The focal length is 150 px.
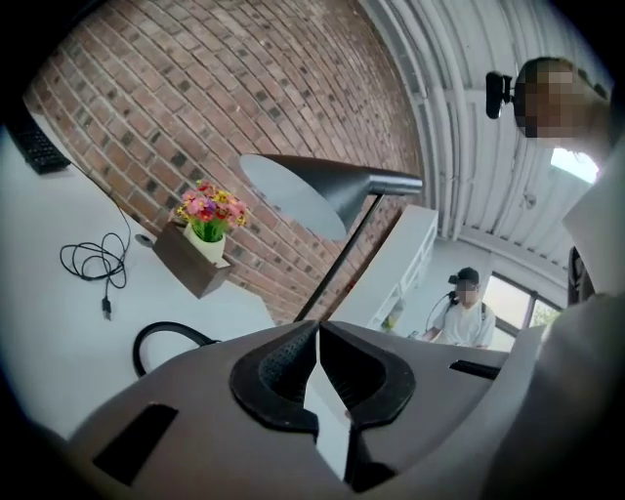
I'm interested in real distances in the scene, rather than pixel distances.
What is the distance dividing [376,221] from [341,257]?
0.90 metres

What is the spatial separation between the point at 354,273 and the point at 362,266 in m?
0.09

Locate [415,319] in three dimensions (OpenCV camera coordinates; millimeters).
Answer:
(1192, 862, 1516)

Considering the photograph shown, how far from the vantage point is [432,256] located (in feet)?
5.95

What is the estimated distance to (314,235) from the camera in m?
0.72

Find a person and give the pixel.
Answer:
(468, 313)

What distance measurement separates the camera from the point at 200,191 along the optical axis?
281 millimetres

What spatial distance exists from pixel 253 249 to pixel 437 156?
1709 mm

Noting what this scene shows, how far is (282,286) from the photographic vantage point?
0.71 metres

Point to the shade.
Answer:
(292,189)

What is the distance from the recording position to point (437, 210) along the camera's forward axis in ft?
5.03

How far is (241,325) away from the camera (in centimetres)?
34.5

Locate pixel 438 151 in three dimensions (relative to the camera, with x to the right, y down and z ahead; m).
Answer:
(1.136, -0.922, 1.001)

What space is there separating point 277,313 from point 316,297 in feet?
2.15

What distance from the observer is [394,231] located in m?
1.06

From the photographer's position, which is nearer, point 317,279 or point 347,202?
point 347,202

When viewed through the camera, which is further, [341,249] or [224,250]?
[341,249]

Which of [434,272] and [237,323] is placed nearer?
[237,323]

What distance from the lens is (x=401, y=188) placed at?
0.23 m
